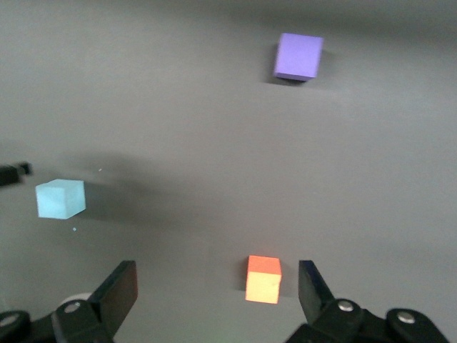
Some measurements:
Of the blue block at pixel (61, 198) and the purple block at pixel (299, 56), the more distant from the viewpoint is the blue block.
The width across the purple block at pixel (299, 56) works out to seven centimetres.
